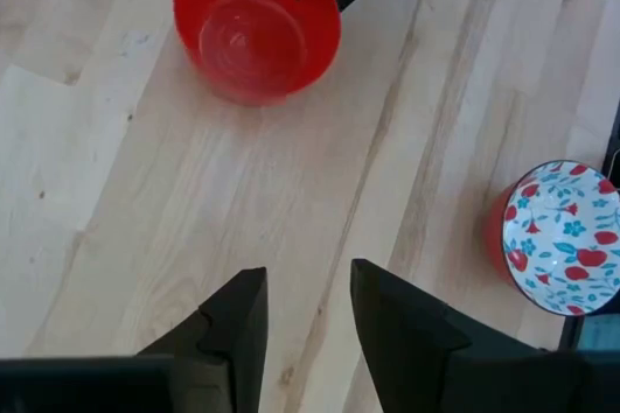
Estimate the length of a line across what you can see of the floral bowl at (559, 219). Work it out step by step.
Actual size ≈ 10.8 cm
Edge pixels: (516, 286), (614, 188)
Size in the image = √((614 - 516)² + (286 - 188)²) = 139 px
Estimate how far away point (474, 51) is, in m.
0.345
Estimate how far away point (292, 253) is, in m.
0.302
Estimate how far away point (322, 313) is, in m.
0.303
